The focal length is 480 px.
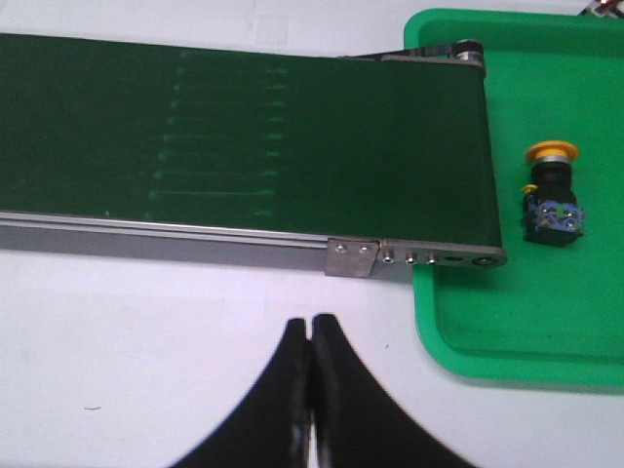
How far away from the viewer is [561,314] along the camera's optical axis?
354mm

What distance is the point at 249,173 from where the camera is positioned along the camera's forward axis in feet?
1.057

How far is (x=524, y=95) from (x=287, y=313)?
293mm

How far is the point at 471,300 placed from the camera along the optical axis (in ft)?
1.168

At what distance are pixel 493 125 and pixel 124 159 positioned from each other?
1.006 ft

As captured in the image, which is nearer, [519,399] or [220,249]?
[519,399]

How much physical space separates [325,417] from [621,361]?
330 millimetres

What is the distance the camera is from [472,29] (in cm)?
44.3

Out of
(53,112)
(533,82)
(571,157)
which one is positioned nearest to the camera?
(53,112)

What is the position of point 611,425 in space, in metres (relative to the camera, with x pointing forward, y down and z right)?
(0.321, 0.135, 0.201)

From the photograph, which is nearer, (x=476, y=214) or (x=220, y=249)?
(x=476, y=214)

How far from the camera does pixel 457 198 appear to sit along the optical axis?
1.045 feet

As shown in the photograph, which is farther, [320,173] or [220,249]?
[220,249]

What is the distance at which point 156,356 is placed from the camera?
0.335m

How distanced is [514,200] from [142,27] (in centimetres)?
37.3

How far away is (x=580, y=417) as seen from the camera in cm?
32.2

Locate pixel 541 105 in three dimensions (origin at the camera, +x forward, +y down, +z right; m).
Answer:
(0.436, -0.105, 0.210)

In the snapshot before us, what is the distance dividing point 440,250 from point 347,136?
4.00 inches

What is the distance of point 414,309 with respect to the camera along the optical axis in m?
0.324

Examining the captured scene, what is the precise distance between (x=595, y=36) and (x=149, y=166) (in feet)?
1.351

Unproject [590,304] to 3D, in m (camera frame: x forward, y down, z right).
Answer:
(0.358, 0.060, 0.208)

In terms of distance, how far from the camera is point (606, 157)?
415 millimetres

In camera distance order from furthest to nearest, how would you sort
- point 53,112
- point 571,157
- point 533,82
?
point 533,82 > point 571,157 > point 53,112
